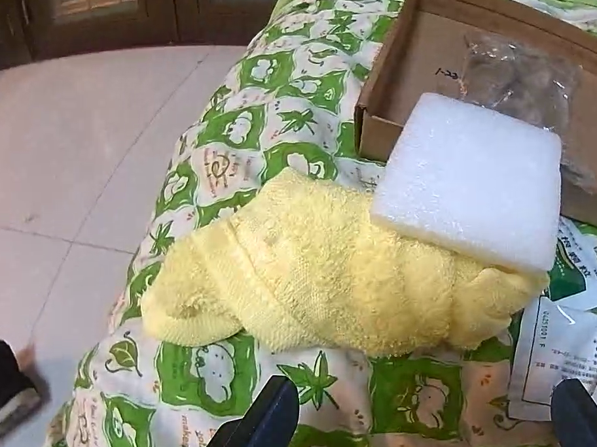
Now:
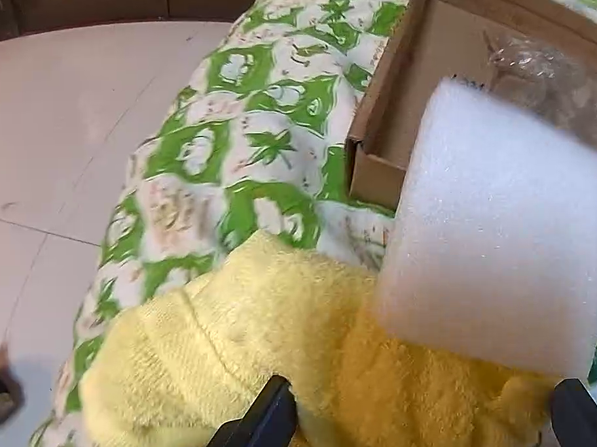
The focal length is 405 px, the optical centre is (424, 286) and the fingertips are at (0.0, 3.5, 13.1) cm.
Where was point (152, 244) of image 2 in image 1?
[203, 194]
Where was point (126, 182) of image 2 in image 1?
[177, 156]
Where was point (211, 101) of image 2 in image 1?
[245, 95]
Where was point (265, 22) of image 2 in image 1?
[283, 35]
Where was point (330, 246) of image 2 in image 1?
[345, 182]
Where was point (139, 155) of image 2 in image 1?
[187, 135]
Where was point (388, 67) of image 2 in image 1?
[384, 60]
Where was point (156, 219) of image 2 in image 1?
[208, 173]
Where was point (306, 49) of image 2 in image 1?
[320, 53]
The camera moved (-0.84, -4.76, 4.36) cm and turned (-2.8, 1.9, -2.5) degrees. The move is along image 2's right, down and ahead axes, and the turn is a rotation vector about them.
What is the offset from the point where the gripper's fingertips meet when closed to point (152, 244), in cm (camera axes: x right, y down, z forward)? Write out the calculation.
Match in image 1: (203, 194)
Lens distortion: too large to triangulate
Depth ≈ 14.3 cm
Right of the camera ≈ -11.6 cm
Down from the camera ≈ -1.8 cm
Offset = (right, down, depth) - fingertips = (-11.6, -1.8, 14.3) - (0.0, 3.5, 13.1) = (-11.6, -5.3, 1.2) cm
Between the fingers? no
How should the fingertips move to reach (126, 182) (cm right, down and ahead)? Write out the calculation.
Match in image 1: (177, 156)
Lens distortion: too large to triangulate
Depth ≈ 16.4 cm
Right of the camera ≈ -15.6 cm
Down from the camera ≈ -5.5 cm
Offset = (right, down, depth) - fingertips = (-15.6, -5.5, 16.4) - (0.0, 3.5, 13.1) = (-15.6, -9.0, 3.3) cm
Between the fingers? no
